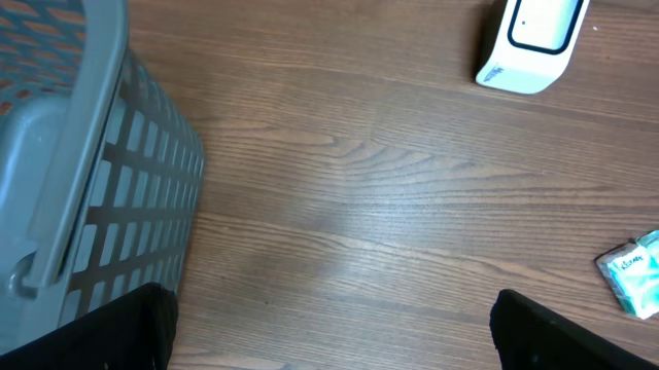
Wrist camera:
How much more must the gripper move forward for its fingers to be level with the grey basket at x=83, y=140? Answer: Approximately 6 cm
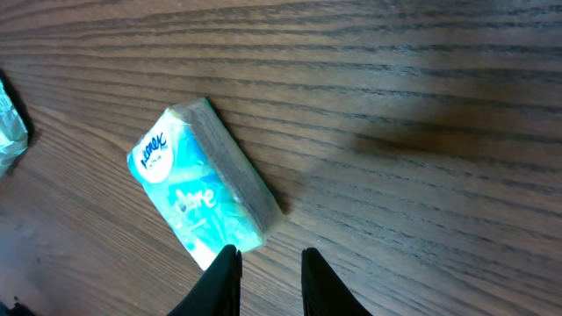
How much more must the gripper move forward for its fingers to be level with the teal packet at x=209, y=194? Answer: Approximately 3 cm
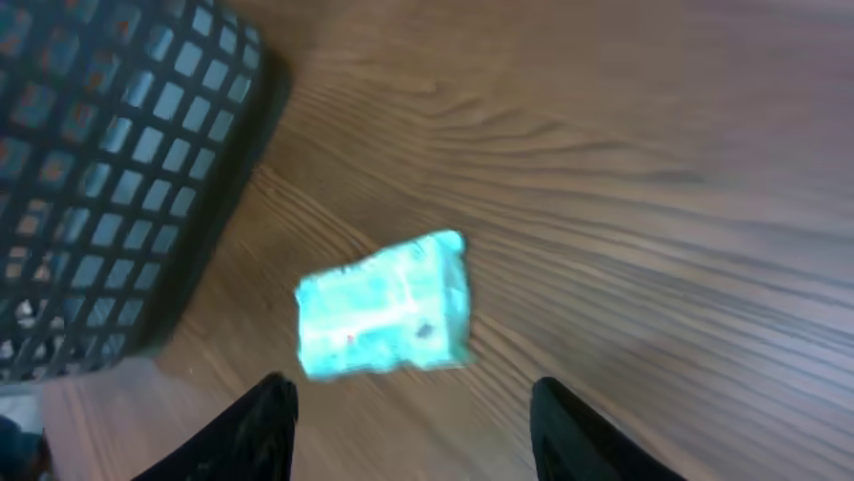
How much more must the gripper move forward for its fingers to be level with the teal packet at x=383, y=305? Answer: Approximately 15 cm
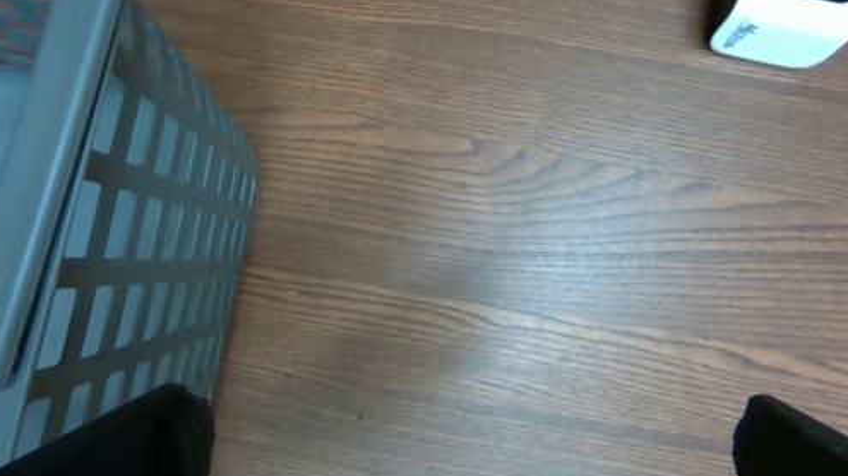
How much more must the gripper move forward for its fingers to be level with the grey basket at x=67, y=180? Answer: Approximately 6 cm
